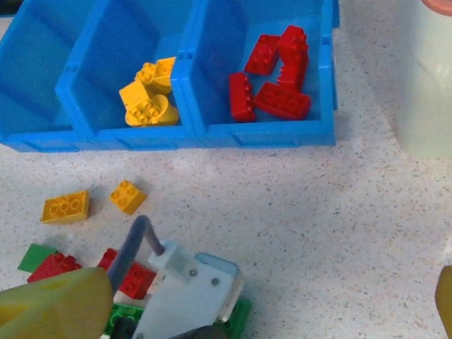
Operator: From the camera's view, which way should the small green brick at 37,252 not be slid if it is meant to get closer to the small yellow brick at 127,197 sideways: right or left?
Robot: left
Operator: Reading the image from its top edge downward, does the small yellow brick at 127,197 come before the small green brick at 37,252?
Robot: yes
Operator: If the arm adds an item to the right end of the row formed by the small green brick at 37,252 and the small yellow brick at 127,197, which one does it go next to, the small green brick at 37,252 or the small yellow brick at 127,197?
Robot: the small yellow brick
